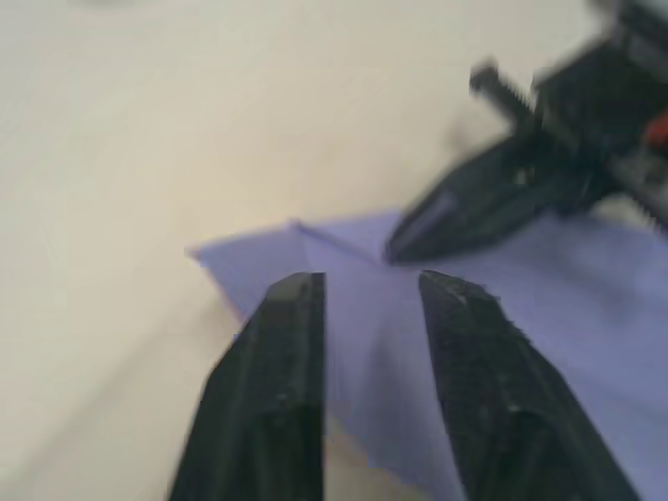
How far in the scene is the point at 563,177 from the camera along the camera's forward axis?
13.5 cm

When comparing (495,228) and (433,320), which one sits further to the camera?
(495,228)

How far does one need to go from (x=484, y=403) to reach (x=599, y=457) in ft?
0.051

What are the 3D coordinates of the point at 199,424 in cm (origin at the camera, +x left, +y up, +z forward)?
(1.9, -2.4, 5.7)

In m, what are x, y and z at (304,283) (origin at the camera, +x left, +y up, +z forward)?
(0.006, -0.007, 0.082)

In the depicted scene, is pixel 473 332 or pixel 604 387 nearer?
pixel 473 332

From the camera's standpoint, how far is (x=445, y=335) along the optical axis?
80mm

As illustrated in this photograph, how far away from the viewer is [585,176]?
13.5 centimetres

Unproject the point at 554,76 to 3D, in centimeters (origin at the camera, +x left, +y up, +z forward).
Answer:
(-7.2, 5.6, 13.2)

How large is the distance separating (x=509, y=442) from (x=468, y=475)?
0.044 feet

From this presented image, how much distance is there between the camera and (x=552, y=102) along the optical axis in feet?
0.435

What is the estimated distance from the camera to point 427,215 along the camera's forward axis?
0.474ft

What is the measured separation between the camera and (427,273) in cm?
10.0

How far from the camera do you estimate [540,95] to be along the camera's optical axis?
0.444ft

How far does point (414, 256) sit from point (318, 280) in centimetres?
6.9

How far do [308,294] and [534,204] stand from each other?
9.6 centimetres

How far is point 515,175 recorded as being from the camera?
139mm

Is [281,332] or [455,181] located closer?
[281,332]

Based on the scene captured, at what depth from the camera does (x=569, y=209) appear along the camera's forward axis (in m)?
0.148

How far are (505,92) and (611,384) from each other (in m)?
0.111
